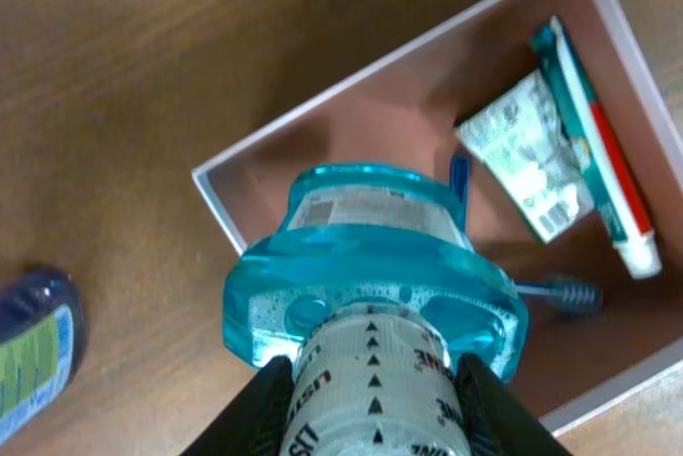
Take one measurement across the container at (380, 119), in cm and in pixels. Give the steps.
Physical size ≈ 19.3 cm
Edge pixels: (387, 55), (592, 413)
Size in pixels = √((592 − 387)² + (413 − 55)²) = 413 px
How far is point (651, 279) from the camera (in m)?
0.290
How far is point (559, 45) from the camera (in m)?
0.244
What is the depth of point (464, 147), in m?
0.293
